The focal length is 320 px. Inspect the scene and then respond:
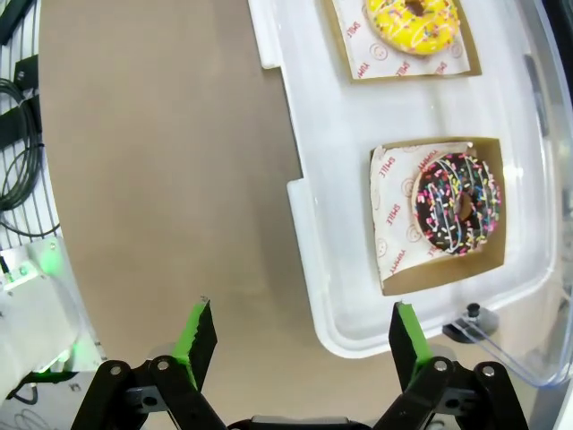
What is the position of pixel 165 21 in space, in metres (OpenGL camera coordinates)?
(-0.118, 0.195, -0.257)

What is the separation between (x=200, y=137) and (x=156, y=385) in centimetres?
23.1

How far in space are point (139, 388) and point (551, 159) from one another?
1.397ft

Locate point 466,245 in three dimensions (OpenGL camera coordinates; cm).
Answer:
(16.5, -2.1, -26.6)

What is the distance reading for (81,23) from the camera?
0.813ft

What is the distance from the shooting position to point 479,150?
26.8 cm

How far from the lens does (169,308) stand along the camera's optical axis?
30.4cm

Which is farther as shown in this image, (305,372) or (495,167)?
(305,372)

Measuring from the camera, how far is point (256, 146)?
0.929 ft

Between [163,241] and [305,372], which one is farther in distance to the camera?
[305,372]

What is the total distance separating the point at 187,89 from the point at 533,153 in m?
0.380

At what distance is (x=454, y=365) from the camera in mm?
94

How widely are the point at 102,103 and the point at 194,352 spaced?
10.54 inches

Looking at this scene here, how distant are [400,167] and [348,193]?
56mm

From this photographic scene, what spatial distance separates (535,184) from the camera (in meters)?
0.301

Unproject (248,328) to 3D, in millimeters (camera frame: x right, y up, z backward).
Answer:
(-39, -105, -312)

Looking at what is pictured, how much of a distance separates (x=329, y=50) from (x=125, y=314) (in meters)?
0.330

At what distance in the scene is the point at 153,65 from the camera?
26.4 centimetres

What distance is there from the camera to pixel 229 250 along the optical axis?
29.7 centimetres

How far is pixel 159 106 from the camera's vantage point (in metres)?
0.271
